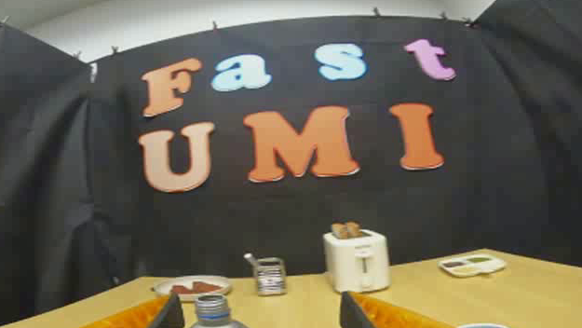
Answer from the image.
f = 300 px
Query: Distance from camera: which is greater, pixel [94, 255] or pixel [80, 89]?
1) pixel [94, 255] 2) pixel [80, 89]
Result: 2
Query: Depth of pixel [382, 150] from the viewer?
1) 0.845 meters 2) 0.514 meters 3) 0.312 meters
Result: 1
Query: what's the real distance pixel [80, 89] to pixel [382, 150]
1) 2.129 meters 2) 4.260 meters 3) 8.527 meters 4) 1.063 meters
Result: 4
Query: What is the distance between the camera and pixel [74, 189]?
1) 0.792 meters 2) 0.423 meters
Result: 1
